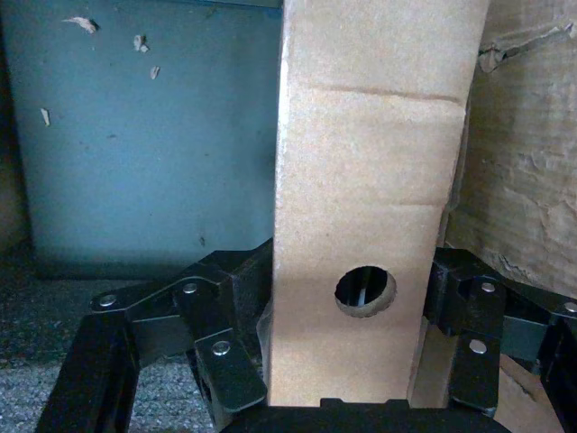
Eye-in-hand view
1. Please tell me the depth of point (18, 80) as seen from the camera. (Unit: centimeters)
24.6 cm
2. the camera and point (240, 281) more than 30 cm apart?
no
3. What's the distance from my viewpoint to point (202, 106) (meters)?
0.253 m
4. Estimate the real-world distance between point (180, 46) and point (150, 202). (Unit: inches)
3.9 in
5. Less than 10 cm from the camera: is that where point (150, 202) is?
no
